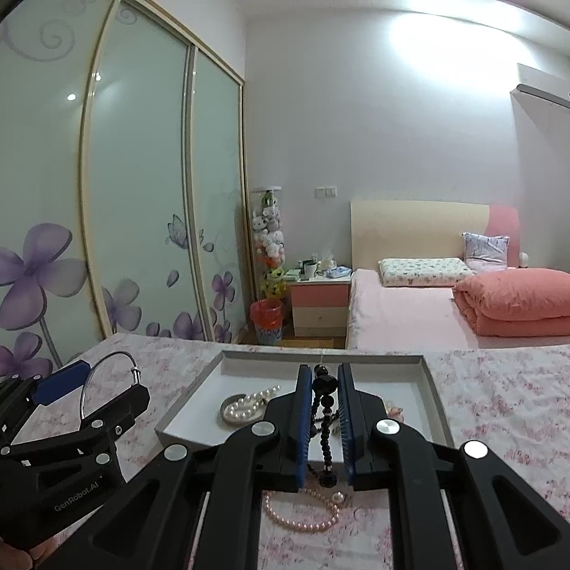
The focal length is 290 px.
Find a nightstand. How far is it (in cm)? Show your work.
Pixel: (319, 300)
Endpoints: (319, 276), (319, 336)
Span in pixels = 336 - 276 = 60 px
Real span ≈ 46.6 cm
Distance from the camera = focal length × real span / span in pixels = 290 × 46.6 / 60 = 225.2 cm
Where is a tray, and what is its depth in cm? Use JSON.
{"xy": [401, 379], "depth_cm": 40.6}
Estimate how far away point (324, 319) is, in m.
2.176
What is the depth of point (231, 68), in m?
1.667
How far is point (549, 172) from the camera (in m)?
1.862
